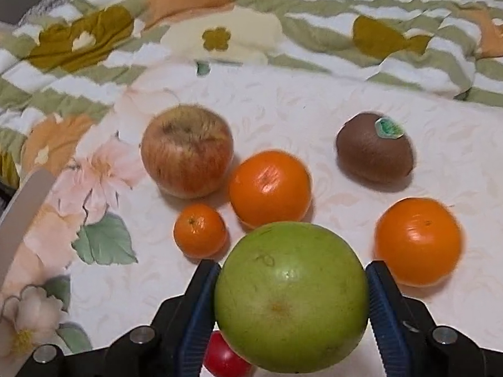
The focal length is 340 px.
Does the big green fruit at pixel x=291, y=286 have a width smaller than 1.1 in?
No.
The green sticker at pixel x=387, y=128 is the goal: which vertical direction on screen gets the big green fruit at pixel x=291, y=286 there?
Up.
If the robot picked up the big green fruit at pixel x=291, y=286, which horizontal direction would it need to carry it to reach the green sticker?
Right.
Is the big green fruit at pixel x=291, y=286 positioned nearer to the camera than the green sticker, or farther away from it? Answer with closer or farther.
Closer.
